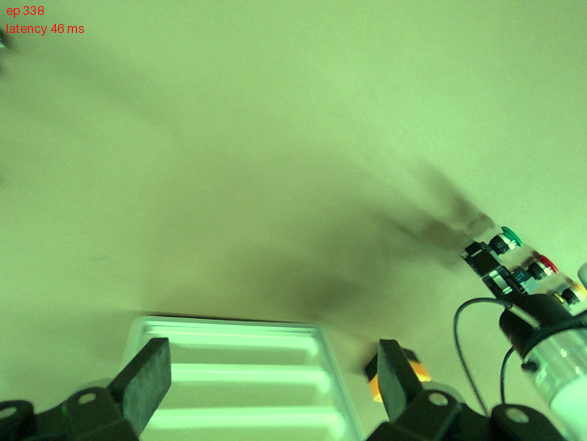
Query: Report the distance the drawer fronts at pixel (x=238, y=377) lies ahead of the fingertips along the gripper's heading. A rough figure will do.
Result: 12 inches
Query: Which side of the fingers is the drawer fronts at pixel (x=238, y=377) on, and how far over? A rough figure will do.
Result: Left by 3 inches
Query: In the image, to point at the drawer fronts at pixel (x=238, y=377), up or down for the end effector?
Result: Down
